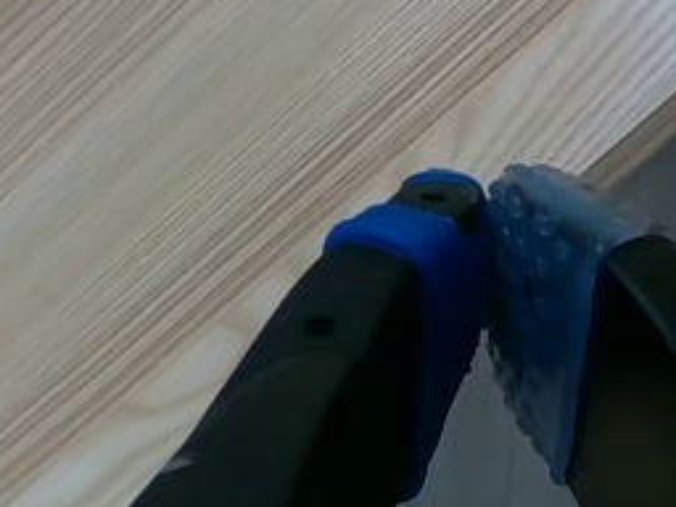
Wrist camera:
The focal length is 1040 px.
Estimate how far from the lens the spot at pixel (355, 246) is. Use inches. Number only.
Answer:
4.2
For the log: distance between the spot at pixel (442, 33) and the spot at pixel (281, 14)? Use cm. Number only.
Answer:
5.4
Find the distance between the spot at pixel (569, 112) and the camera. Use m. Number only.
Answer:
0.243
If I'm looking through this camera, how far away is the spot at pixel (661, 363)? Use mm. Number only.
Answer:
88
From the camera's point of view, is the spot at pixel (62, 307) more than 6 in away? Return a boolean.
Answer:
True
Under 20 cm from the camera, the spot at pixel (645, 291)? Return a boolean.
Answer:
True
